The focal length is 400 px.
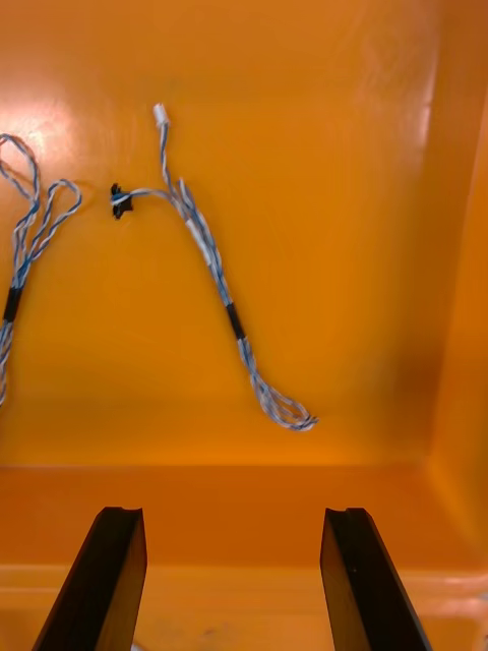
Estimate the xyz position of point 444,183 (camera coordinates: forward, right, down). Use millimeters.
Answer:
(184, 97, -65)

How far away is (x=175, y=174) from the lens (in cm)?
18.5

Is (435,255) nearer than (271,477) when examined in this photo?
Yes

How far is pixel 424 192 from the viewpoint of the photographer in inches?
7.30

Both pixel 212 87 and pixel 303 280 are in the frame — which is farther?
pixel 303 280

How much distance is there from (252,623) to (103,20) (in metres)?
0.37

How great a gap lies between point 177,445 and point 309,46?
0.21 m

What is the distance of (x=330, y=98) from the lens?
0.566 ft

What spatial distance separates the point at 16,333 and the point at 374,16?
0.737ft

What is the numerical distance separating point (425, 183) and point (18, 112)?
18.7 cm

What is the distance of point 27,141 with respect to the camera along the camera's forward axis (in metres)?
0.18

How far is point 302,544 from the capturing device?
194 millimetres

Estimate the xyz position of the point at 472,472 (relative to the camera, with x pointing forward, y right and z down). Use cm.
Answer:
(19.6, 11.7, 7.3)

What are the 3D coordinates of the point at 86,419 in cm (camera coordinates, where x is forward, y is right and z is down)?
(23.4, -8.7, 5.5)

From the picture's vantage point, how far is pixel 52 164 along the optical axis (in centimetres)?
18.5

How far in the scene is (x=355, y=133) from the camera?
0.18 meters

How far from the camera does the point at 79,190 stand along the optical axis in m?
0.19

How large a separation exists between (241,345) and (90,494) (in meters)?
0.12

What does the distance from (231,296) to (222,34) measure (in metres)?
0.11

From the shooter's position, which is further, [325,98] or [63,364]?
[63,364]

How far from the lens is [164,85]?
17.2cm
